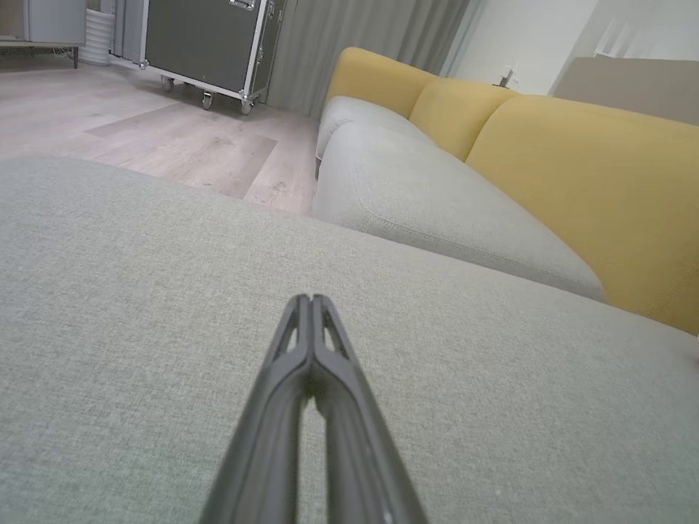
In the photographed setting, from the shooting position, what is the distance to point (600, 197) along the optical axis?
90.5 cm

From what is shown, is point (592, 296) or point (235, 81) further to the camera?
point (235, 81)

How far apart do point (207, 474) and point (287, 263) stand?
0.588 feet

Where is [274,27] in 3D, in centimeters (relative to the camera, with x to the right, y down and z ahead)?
(-55.2, -172.2, 259.8)

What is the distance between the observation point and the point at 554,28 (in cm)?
185.3

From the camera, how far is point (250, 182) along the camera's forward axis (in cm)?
149.6

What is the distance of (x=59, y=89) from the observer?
1702 mm

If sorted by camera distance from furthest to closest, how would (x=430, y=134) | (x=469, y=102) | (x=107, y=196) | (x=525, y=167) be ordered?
(x=430, y=134), (x=469, y=102), (x=525, y=167), (x=107, y=196)

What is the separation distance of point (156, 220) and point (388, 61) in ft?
8.944

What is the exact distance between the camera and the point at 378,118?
1890 millimetres

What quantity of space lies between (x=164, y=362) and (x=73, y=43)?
2.894 metres

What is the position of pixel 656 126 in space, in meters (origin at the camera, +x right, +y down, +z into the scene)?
(0.699, -0.310, 0.876)

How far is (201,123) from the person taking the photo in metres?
2.026

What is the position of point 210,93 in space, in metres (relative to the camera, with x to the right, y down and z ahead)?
(-0.938, -1.139, 2.338)

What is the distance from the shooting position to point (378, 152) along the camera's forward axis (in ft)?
3.347

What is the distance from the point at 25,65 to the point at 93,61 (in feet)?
2.010

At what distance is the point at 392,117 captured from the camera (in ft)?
7.142

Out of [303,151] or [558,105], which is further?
[303,151]

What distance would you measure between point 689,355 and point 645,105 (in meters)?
1.164

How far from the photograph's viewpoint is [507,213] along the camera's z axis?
872mm

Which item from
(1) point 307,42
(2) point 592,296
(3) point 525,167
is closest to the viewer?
(2) point 592,296

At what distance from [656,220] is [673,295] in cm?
15.6

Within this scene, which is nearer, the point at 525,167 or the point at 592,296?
the point at 592,296
